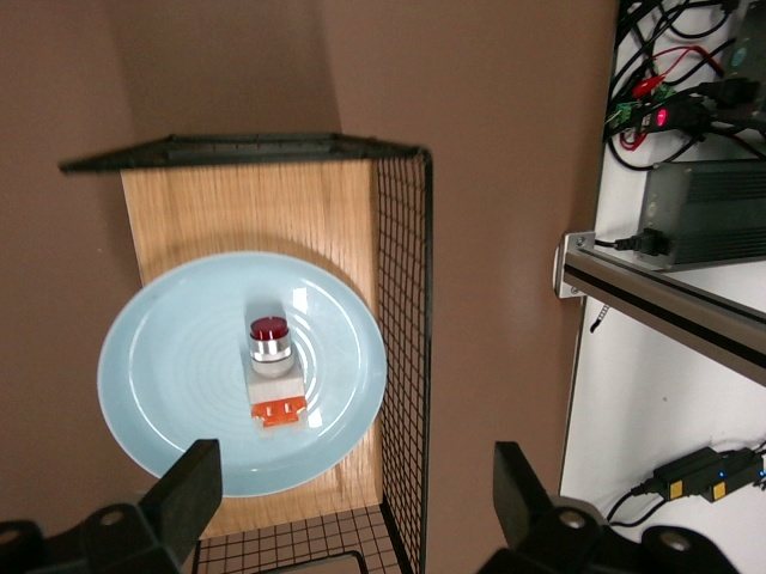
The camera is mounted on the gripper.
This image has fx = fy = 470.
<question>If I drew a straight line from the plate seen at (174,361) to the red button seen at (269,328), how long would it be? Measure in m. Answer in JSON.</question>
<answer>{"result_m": 0.069}</answer>
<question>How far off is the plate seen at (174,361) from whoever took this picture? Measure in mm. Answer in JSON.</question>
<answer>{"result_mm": 308}</answer>
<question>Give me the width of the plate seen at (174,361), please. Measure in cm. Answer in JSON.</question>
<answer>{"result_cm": 18.4}</answer>
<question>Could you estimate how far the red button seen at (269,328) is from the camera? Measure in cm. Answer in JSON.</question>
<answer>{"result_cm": 30.6}</answer>
